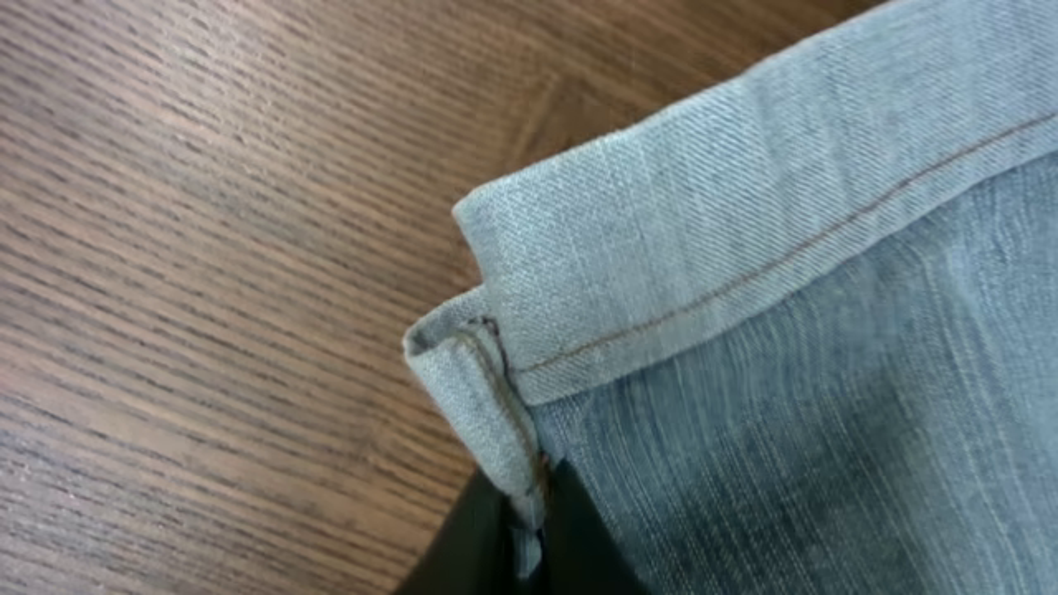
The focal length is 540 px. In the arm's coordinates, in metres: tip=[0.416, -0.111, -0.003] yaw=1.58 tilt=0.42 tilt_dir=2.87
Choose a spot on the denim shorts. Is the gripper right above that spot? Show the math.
Denim shorts: pixel (751, 331)
Spot straight below the gripper: (523, 488)
Error right in the picture ≈ 0.045 m
Error up in the picture ≈ 0.027 m
Picture right, in the arm's axes = (cos(yaw), sin(yaw)) = (cos(1.58), sin(1.58)) = (-0.009, 1.000)
Picture up, in the arm's axes = (-sin(yaw), cos(yaw)) = (-1.000, -0.009)
Move = error right × picture right + error up × picture up = 0.045 × (-0.009, 1.000) + 0.027 × (-1.000, -0.009) = (-0.027, 0.045) m
Target = tip + move = (0.416, -0.111) + (-0.027, 0.045) = (0.389, -0.066) m
Distance to move = √((-0.027)² + 0.045²) = 0.052 m
Lined up (within 0.02 m)? 0.052 ≥ 0.02, so no
